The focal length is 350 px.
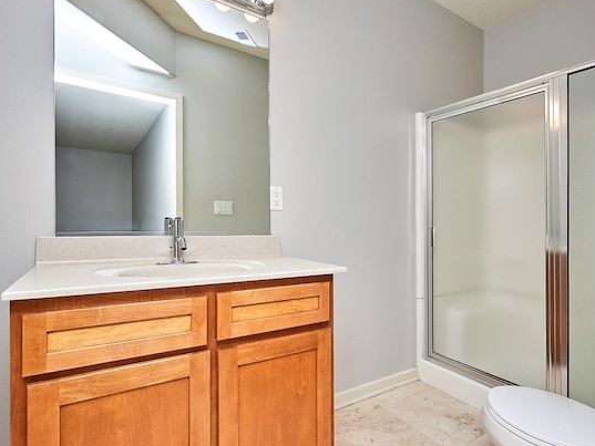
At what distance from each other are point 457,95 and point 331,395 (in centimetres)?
221

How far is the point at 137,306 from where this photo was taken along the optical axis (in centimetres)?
92

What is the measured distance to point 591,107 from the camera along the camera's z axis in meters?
1.49

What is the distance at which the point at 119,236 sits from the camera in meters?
1.43

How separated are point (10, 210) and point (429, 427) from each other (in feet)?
6.51

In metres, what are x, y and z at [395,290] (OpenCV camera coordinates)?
(0.60, 0.41, 2.16)

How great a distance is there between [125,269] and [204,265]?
11.1 inches

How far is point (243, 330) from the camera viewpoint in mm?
1061

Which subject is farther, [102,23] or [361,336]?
[361,336]

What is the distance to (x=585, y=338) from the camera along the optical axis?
4.97ft

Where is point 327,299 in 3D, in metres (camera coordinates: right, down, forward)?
(0.11, 0.27, 1.23)

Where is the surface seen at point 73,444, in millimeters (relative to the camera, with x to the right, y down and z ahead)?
(-528, 524, 857)

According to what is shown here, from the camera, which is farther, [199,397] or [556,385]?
[556,385]

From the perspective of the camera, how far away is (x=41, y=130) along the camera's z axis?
1.32 metres

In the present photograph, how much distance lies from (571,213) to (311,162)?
122 cm

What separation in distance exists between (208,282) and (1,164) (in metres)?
0.90

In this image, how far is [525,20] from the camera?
2427 millimetres

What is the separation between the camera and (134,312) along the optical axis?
3.01 feet

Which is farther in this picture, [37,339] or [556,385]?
[556,385]

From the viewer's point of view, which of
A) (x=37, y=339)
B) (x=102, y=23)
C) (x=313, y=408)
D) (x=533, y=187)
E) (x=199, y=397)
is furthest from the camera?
(x=533, y=187)

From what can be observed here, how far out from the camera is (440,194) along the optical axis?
84.5 inches

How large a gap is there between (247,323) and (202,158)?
0.86 m

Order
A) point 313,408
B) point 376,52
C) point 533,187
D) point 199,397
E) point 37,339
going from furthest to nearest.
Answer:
point 376,52 > point 533,187 > point 313,408 > point 199,397 > point 37,339
